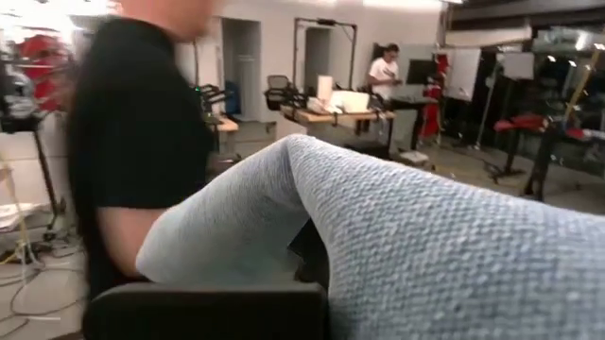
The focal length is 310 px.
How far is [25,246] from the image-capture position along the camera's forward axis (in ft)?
6.866

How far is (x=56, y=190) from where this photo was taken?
8.317ft

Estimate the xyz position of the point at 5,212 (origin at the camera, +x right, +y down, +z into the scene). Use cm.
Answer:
(-224.5, 28.6, 226.3)

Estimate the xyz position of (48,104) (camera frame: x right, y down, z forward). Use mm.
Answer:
(-2108, -569, 2479)

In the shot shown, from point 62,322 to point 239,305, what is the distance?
224.6 centimetres

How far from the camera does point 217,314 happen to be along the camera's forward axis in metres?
0.036

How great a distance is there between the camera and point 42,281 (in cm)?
193.6

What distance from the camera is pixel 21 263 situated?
2052 millimetres

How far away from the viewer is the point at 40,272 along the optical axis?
200.6cm

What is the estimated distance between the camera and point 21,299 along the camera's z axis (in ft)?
5.857

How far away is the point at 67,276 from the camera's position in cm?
199.8

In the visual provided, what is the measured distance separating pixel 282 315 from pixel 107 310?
2.1 centimetres

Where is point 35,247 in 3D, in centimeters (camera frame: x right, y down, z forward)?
(-189.4, 52.1, 212.0)

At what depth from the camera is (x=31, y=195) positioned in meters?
2.570
